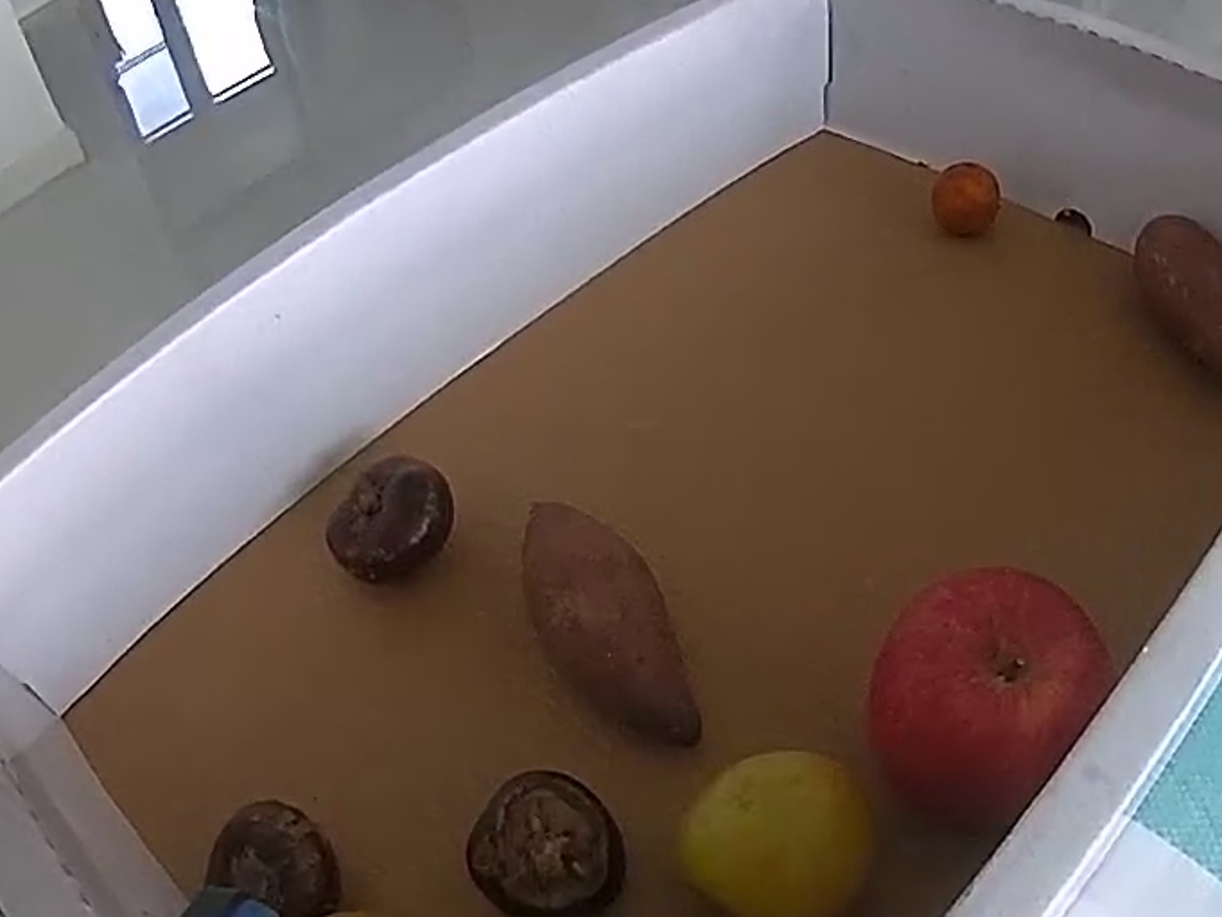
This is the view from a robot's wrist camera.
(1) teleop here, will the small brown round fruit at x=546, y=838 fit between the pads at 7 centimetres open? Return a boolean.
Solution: True
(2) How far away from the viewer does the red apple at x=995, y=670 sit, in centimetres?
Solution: Roughly 27.4 centimetres.
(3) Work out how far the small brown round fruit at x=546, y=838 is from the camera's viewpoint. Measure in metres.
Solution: Roughly 0.282 metres.
